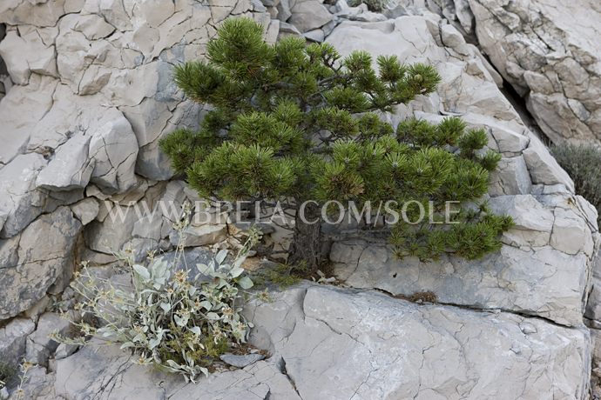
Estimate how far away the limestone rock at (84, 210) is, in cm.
439.5
